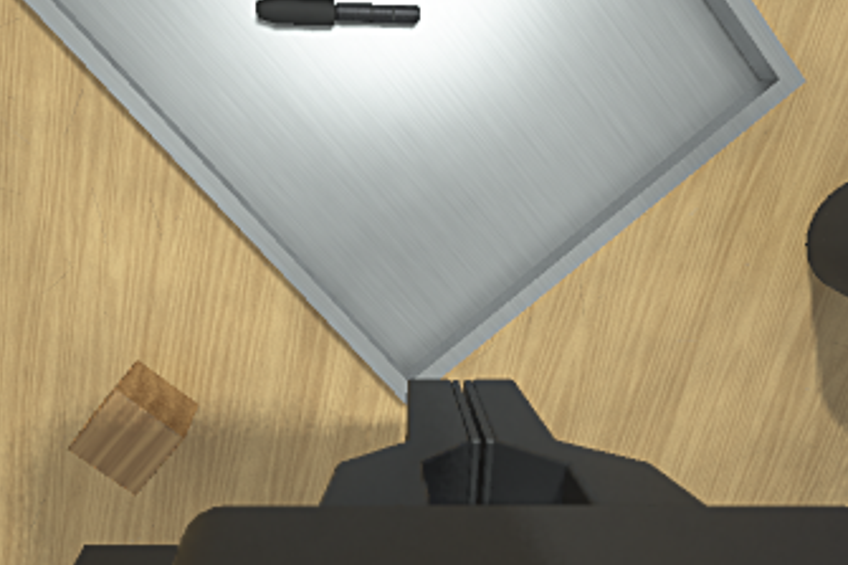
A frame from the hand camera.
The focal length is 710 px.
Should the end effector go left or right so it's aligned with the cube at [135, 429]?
Left.

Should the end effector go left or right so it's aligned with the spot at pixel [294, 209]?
Left.

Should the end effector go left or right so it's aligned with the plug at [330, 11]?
Left.

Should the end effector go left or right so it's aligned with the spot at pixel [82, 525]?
Left.

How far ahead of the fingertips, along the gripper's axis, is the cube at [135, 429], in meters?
Looks like 0.099 m.

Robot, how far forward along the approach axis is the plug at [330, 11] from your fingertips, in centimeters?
Something like 12.6 cm.

